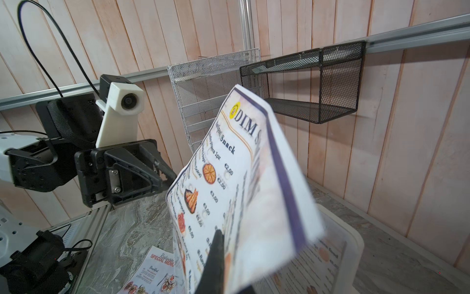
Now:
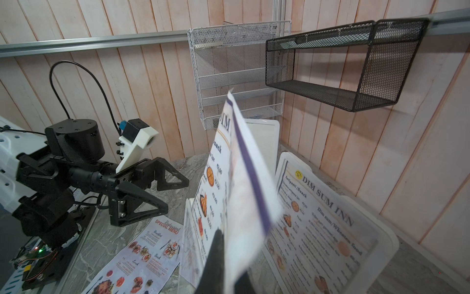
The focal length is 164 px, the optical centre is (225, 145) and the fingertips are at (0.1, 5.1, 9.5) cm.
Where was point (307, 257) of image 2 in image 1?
[298, 269]
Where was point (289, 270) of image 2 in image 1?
[285, 285]
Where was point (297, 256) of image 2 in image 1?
[289, 269]
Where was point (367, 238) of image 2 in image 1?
[338, 241]
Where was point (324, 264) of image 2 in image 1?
[312, 272]
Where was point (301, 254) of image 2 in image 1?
[292, 267]
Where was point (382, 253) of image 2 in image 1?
[351, 253]
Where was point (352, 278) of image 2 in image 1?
[335, 282]
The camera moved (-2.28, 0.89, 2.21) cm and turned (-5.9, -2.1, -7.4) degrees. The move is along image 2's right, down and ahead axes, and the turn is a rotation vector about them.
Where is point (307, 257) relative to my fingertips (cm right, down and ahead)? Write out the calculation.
Match in image 1: (298, 269)
Lens distortion: small
With the camera's turn undone = (298, 269) rotated by (5.9, 2.1, 7.4) degrees = (285, 254)
Disparity in x = 285 − 307 = -22 px
Pixels from centre = 285 − 225 = 60 px
Depth = (focal length × move right − pixels from centre × move ahead) ÷ disparity = (164 × (-2.28) − 60 × 2.21) ÷ (-22) = (-373.92 − 132.6) ÷ (-22) = -506.52 ÷ (-22) = 23.0 cm
Right of the camera ≈ 11.6 cm
Down from the camera ≈ 14.8 cm
From the fingertips = (right, down, depth) − fingertips = (11.6, 14.8, 23.0) − (0.1, 5.1, 9.5) = (11.5, 9.7, 13.5) cm
Between the fingers? no
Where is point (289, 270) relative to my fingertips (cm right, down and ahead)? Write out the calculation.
Match in image 1: (285, 285)
Lens distortion: small, but non-square pixels can throw off triangulation
Estimated depth ≈ 27.9 cm
Right of the camera ≈ 10.9 cm
Down from the camera ≈ 19.9 cm
From the fingertips = (right, down, depth) − fingertips = (10.9, 19.9, 27.9) − (0.1, 5.1, 9.5) = (10.8, 14.8, 18.4) cm
Between the fingers? no
